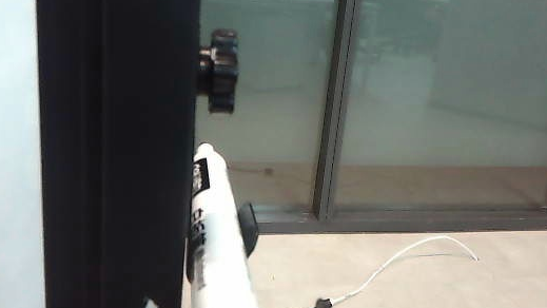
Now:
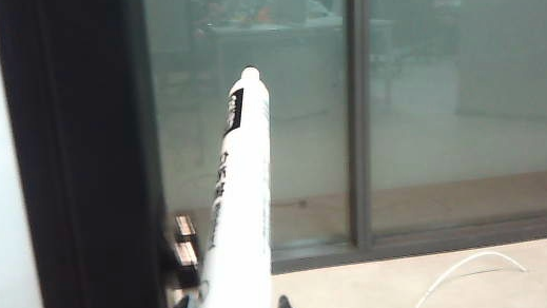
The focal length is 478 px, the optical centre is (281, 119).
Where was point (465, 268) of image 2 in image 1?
[419, 250]
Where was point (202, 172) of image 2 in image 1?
hidden
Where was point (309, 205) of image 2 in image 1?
[275, 174]
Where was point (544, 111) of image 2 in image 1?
[516, 108]
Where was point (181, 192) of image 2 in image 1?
hidden
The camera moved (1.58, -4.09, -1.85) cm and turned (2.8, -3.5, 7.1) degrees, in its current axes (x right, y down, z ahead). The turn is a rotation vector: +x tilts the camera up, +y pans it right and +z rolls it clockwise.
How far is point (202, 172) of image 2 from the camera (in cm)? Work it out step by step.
In image 1: hidden, so can't triangulate
Depth ≈ 161.7 cm
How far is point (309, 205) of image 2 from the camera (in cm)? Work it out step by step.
In image 1: (275, 174)
Lens distortion: small
Without the rotation = (275, 174) rotated by (-2.8, 3.5, -7.1) degrees = (313, 196)
Parallax in y = 196 - 205 = -9 px, too small to triangulate
Depth ≈ 172.6 cm
